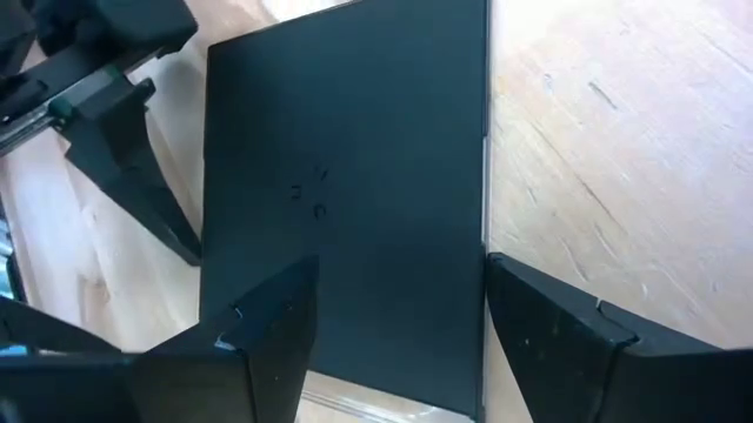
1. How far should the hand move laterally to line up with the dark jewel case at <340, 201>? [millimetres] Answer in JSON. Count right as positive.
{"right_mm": -23}
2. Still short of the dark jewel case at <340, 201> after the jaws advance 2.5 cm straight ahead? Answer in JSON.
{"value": true}
